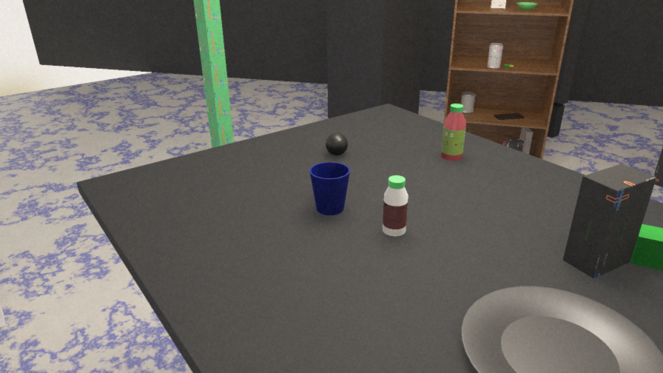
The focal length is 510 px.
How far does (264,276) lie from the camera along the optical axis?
2.802 ft

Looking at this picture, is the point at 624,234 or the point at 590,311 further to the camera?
the point at 624,234

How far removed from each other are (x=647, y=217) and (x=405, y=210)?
1.629ft

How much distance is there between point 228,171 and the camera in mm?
1225

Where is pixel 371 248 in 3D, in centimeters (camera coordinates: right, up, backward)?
(7.2, -11.2, -92.6)

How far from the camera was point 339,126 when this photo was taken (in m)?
1.497

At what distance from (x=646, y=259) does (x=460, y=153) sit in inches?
19.68

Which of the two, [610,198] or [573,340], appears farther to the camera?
[610,198]

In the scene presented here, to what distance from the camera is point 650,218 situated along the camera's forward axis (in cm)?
101.1

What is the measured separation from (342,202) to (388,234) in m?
0.123

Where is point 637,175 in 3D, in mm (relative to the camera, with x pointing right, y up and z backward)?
(489, 18, -814)

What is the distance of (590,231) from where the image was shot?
2.707ft

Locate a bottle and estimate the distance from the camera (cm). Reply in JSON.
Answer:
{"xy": [453, 134], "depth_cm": 123.8}

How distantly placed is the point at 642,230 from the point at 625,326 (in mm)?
225

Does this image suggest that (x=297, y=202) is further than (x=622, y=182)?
Yes

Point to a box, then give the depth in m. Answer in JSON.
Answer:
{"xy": [607, 219], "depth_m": 0.792}

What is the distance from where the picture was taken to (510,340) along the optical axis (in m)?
0.711

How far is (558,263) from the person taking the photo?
2.883 feet

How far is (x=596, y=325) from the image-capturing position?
2.398 ft

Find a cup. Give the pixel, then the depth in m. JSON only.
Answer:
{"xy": [329, 188], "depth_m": 0.994}
